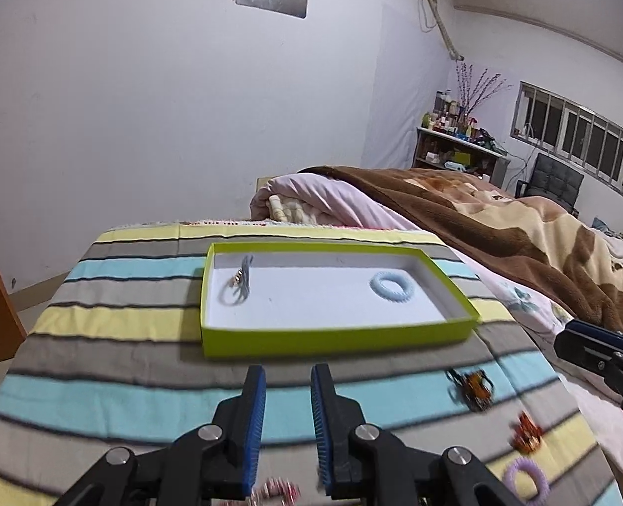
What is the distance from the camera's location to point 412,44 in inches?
71.11

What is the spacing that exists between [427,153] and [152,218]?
2.10 m

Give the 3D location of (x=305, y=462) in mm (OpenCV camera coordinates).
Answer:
(-2, 136, 167)

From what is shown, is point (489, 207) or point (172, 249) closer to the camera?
point (172, 249)

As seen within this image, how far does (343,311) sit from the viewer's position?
31.4 centimetres

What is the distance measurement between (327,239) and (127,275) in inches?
11.22

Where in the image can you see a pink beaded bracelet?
[264,498]

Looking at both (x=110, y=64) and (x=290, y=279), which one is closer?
(x=290, y=279)

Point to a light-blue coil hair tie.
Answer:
[392, 285]

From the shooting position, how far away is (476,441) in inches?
7.45

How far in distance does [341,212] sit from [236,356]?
0.50 meters

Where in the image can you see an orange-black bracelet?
(473, 385)

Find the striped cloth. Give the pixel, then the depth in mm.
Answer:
(142,390), 190 mm

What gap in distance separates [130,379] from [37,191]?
1.10m

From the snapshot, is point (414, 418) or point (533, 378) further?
point (533, 378)

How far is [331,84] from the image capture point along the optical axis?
5.003 ft

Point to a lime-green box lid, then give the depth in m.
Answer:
(331, 338), 0.246 m

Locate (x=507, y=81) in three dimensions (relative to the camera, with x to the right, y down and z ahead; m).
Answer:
(1.686, -1.529, 1.915)

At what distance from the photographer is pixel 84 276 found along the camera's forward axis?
0.989ft

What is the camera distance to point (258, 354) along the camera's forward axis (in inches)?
9.44

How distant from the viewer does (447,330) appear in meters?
0.28

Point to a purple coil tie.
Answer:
(526, 482)

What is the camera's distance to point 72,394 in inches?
6.53
